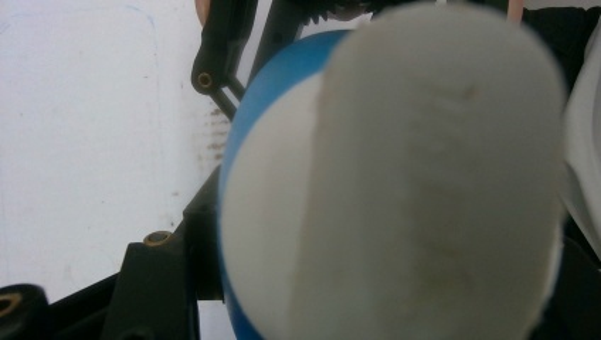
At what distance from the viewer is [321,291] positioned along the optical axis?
0.061 m

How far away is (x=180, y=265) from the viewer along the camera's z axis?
0.073 meters

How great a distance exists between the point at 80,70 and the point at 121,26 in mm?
63

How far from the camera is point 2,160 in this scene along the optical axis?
32.6cm

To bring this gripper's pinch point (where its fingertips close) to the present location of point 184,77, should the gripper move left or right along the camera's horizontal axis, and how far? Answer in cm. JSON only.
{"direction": "left", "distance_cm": 12.9}

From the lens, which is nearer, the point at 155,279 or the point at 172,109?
the point at 155,279

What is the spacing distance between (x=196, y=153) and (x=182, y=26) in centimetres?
13.2

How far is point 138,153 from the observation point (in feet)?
1.047

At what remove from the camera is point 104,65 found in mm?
319

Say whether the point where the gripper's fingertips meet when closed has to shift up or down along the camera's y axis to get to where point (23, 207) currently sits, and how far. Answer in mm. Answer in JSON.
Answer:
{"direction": "down", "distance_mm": 32}

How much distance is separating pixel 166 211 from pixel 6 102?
208mm

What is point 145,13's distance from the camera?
1.039ft

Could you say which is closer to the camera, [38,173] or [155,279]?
[155,279]

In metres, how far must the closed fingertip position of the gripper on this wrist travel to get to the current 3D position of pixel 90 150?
0.312

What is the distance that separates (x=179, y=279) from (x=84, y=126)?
330 mm

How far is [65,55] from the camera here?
0.321 metres

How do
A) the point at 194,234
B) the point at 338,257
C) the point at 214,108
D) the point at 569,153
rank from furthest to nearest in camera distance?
the point at 569,153, the point at 214,108, the point at 194,234, the point at 338,257

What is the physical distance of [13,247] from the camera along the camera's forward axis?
12.90 inches

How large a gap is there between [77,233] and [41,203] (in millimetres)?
50

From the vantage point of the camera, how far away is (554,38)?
385 millimetres

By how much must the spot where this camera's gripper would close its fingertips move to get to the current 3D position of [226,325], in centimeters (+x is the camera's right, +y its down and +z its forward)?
(-8.7, 15.2, 20.2)

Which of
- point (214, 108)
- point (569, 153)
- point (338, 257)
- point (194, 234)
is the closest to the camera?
point (338, 257)

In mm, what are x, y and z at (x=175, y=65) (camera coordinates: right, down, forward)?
(-130, -108, 316)

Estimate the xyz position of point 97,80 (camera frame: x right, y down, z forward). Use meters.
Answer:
(-0.214, -0.095, 0.320)

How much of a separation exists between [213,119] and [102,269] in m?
0.198

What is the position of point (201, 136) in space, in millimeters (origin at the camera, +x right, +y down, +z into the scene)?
(-102, -35, 316)

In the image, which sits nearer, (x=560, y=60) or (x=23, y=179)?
(x=23, y=179)
